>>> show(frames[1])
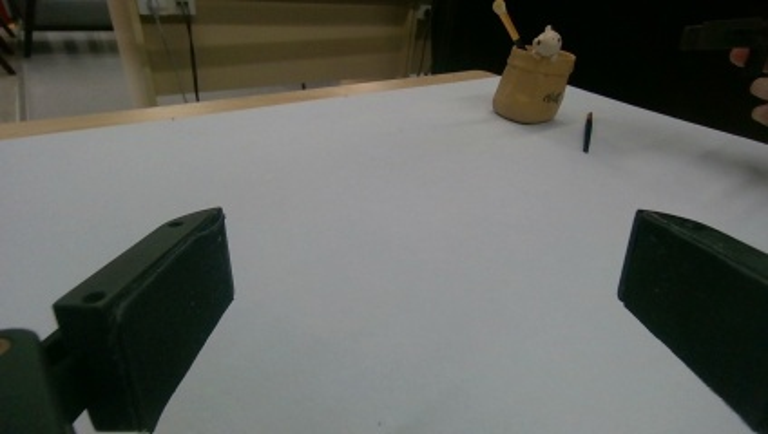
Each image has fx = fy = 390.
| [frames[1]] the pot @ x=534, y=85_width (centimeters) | 7.5 |
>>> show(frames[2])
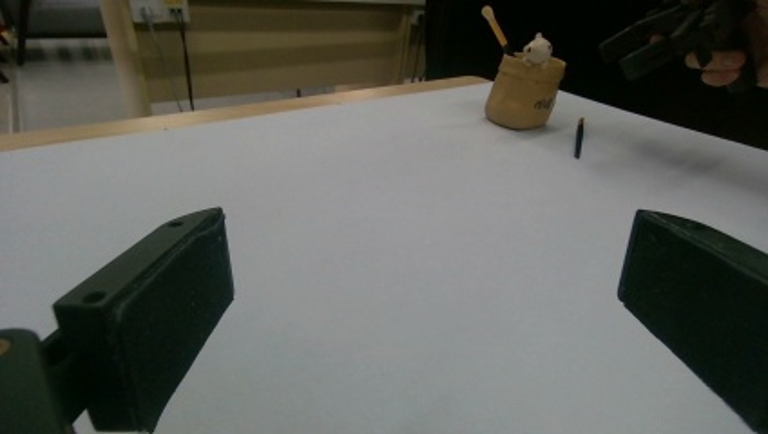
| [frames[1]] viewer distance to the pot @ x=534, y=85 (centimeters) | 44.3 |
